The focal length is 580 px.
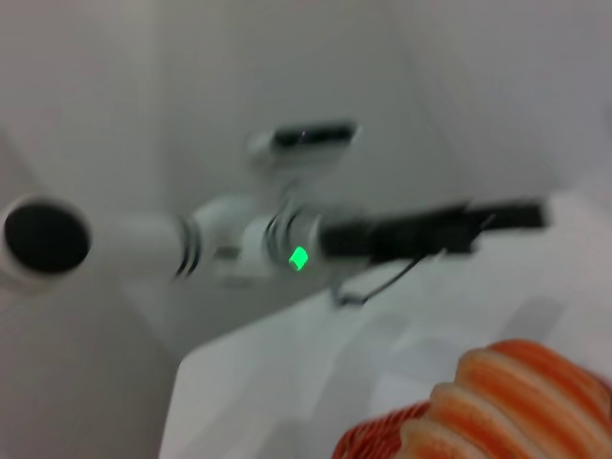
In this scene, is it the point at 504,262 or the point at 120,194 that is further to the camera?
the point at 120,194

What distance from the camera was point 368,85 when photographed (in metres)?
0.75

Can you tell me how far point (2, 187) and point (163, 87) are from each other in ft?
0.82

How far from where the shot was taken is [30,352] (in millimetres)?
843

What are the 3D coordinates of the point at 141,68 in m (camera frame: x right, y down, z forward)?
(-0.215, -0.204, 0.733)

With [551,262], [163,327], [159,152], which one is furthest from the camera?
[163,327]

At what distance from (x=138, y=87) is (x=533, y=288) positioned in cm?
53.0

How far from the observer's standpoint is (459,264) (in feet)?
2.11

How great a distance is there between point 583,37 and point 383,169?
33.9 centimetres

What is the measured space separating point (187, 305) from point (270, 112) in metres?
0.43

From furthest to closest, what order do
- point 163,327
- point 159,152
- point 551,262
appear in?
point 163,327 → point 159,152 → point 551,262

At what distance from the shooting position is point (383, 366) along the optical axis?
57.2cm

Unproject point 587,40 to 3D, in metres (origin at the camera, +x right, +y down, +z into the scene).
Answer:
(0.244, -0.169, 0.520)

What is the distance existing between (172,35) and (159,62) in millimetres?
39

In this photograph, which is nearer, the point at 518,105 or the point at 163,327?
the point at 518,105

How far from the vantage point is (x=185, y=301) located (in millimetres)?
1033

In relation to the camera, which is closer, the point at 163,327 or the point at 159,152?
the point at 159,152

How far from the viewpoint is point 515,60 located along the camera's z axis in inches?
23.54

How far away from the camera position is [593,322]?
0.50 meters

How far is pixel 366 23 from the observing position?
0.71m

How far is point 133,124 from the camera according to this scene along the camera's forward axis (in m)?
0.78

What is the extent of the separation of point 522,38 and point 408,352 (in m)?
0.33

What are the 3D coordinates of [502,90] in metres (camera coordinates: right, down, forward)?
(0.207, -0.153, 0.636)
